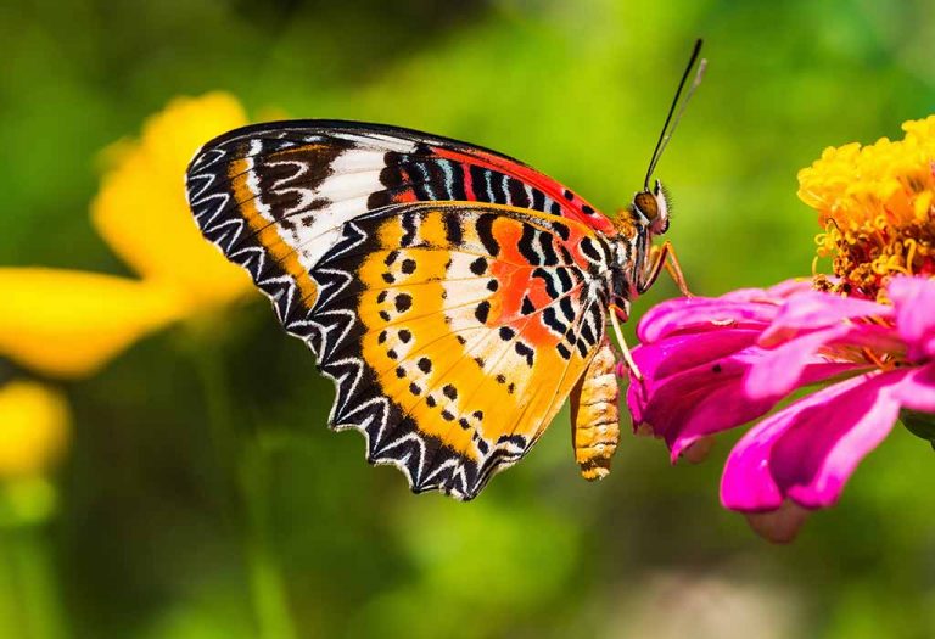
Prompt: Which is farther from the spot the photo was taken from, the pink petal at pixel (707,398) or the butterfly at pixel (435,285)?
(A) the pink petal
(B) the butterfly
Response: B

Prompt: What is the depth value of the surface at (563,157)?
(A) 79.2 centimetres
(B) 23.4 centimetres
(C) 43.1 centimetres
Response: B

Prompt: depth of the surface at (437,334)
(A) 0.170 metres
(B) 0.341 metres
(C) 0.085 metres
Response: A

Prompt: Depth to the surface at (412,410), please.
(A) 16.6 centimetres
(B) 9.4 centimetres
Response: A

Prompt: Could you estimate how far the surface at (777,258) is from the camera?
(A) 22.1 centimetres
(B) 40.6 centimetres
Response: A

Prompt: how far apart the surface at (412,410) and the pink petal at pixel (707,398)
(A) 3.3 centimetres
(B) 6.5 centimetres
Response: A

